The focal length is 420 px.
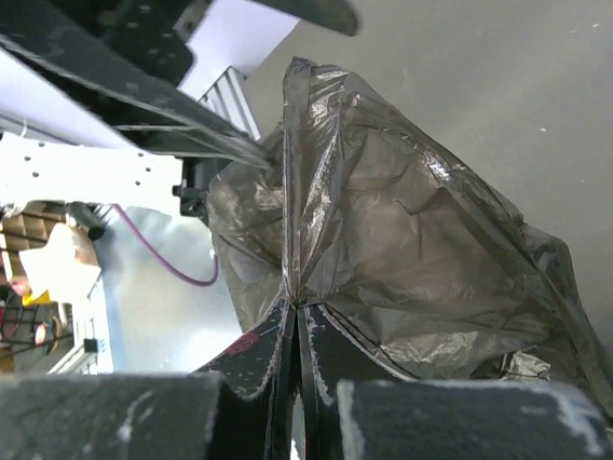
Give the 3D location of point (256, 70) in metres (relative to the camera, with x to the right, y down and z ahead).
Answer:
(-0.084, -0.267, 0.713)

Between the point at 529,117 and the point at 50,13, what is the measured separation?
0.408 m

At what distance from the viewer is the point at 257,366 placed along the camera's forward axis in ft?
0.261

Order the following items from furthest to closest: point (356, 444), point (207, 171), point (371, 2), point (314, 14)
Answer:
1. point (371, 2)
2. point (207, 171)
3. point (314, 14)
4. point (356, 444)

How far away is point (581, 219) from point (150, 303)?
647 millimetres

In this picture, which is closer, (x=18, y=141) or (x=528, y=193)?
(x=528, y=193)

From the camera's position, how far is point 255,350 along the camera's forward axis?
88mm

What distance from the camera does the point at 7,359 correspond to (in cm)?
288.9

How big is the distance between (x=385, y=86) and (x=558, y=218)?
263 mm

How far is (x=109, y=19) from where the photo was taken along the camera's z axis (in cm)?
18.6

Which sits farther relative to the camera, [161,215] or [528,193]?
[161,215]

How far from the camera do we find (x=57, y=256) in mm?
829

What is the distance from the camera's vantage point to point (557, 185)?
1.255 ft

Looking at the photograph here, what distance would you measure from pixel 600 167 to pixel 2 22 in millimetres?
422

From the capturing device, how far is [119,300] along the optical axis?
0.800 m

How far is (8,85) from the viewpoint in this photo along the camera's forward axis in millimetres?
628

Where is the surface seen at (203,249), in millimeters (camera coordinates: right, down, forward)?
(-165, 32, 679)

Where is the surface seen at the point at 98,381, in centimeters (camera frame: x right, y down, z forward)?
(-1.7, 1.2, 3.3)

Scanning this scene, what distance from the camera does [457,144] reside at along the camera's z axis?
0.454 m

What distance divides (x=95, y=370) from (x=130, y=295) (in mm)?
161

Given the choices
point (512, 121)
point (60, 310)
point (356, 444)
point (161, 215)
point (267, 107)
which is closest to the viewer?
point (356, 444)

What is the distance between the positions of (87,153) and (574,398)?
51.1cm

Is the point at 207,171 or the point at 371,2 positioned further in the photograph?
the point at 371,2
